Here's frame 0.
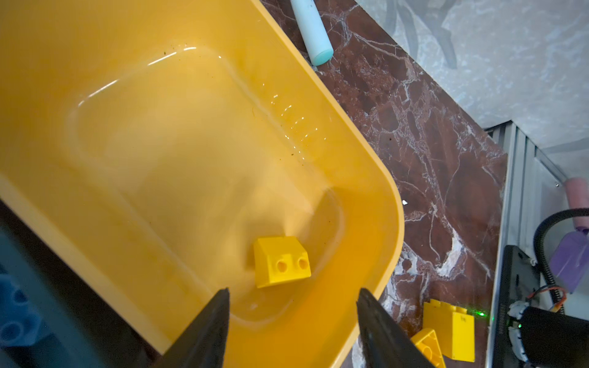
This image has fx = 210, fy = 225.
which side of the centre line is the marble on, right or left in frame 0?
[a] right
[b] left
[a] right
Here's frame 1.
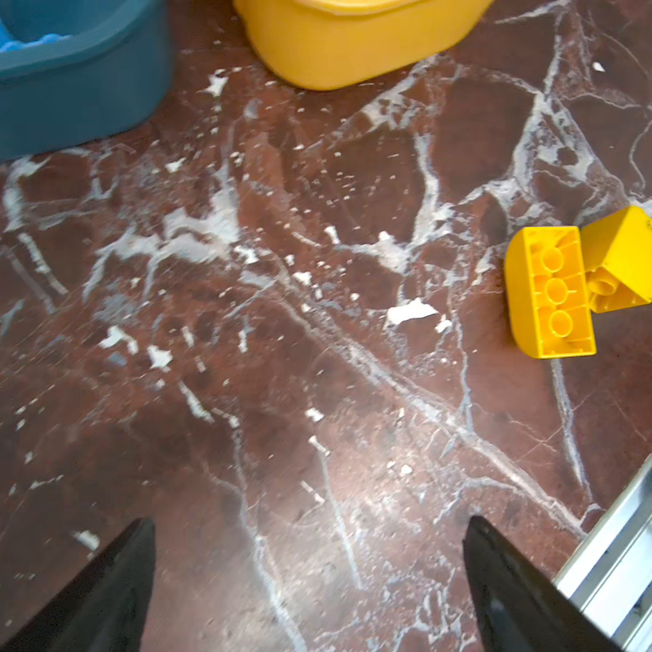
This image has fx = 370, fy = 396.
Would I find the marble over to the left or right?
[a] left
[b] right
[a] left
